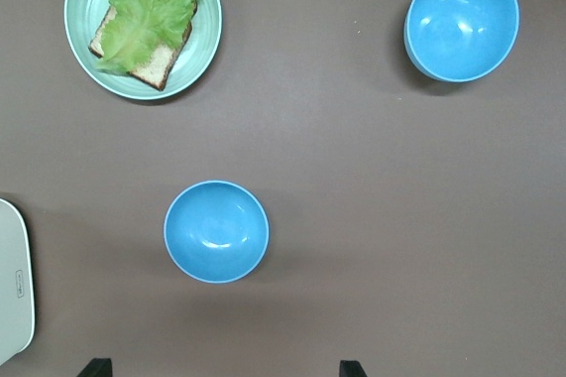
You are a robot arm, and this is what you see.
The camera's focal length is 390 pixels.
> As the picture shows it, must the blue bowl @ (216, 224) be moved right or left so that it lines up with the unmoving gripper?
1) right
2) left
1
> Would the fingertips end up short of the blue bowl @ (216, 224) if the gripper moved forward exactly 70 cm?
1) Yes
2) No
2
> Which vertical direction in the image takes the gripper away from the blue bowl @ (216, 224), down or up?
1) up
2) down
2
